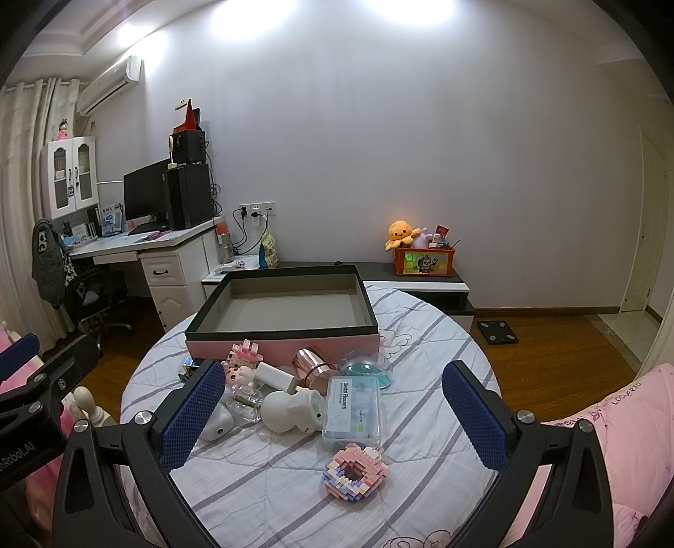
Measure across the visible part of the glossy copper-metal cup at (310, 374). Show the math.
Physical size ≈ 4.0 cm
Edges: (303, 384), (323, 358)
Apparent size = √((323 - 303)² + (384 - 358)²) = 33 px
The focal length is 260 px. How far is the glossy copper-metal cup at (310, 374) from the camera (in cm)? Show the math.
Distance = focal length × physical size / apparent size = 260 × 4.0 / 33 = 31.5 cm
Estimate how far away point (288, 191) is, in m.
1.479
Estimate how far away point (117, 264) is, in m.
1.683
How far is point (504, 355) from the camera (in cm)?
128.8
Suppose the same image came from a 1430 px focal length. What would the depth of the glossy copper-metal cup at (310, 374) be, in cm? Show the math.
Distance = focal length × physical size / apparent size = 1430 × 4.0 / 33 = 173.3 cm
